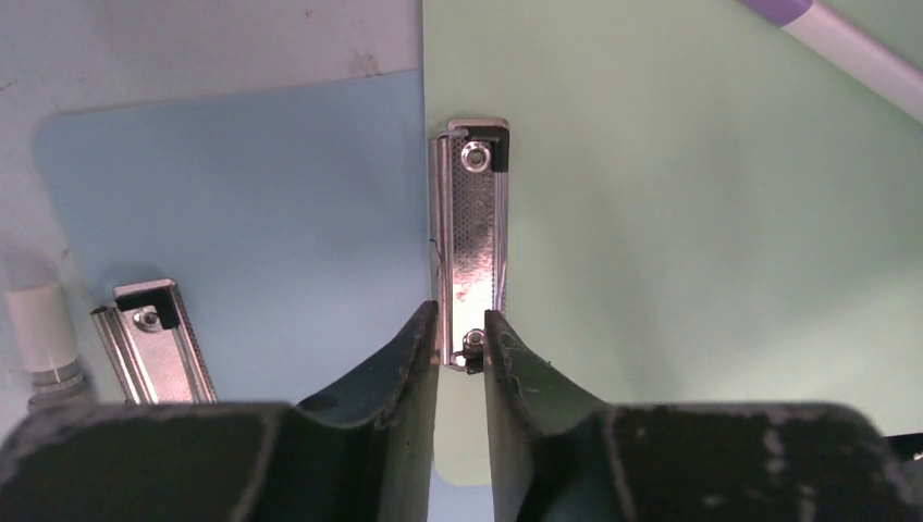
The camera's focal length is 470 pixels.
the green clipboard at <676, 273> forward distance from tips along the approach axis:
4.2 centimeters
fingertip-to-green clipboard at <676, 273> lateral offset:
right: 9.3 centimeters
